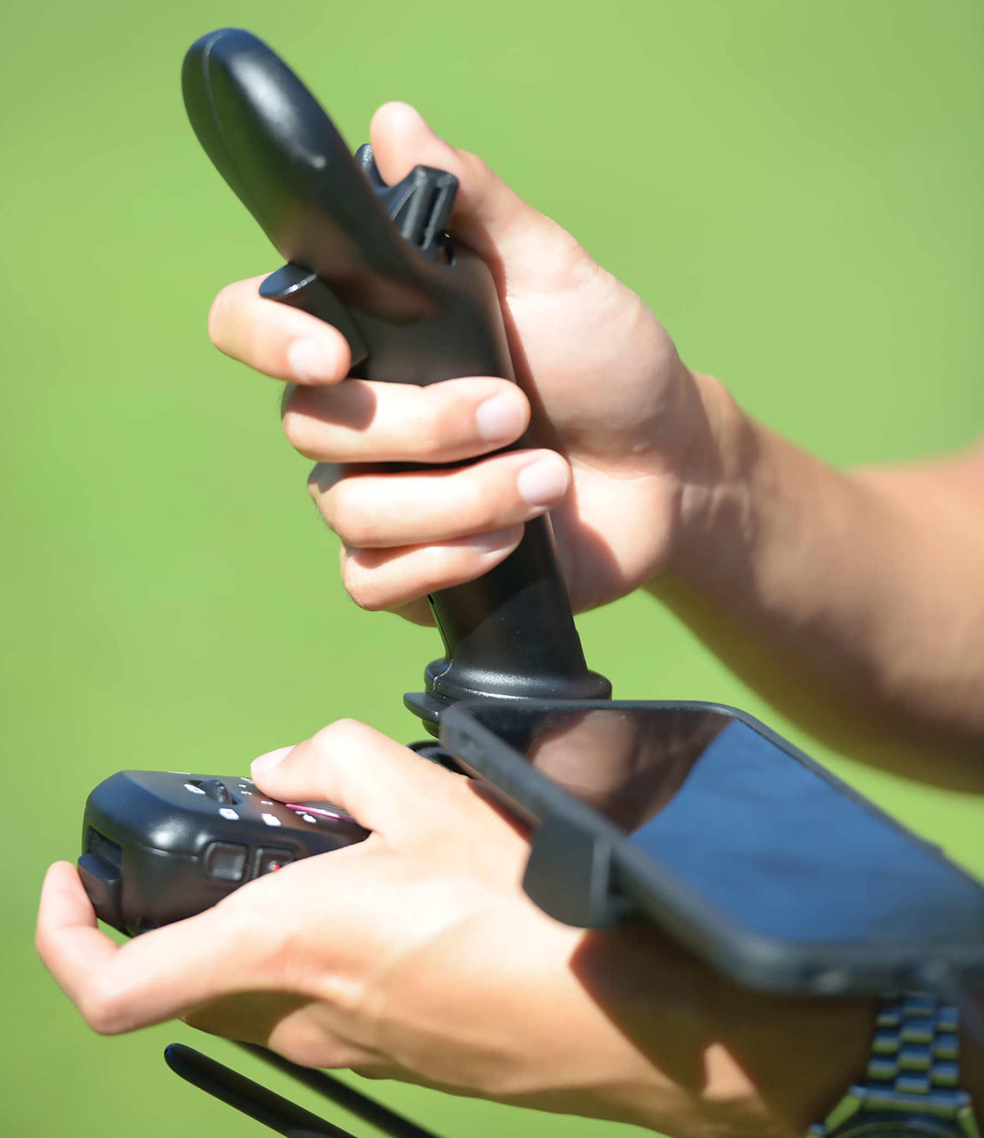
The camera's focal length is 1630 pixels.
Depth-wise, which is further back, the spot at pixel (764, 509) or the black plastic housing seen at (387, 330)? the spot at pixel (764, 509)
Distance from the spot at pixel (764, 509) to the spot at pixel (434, 816)? No need to be exact. approx. 9in
From where this photo was taken, how far away is the spot at pixel (592, 853)? No need to be exact. approx. 11in
Determine whether the spot at pixel (956, 663) is positioned at a distance of less than 40in from the camera. yes
camera to the spot at pixel (434, 816) distance pls
No need to be exact. approx. 15in
how far apart the spot at pixel (592, 853) and the black plastic housing seen at (387, 330)
No need to be exact. approx. 6in
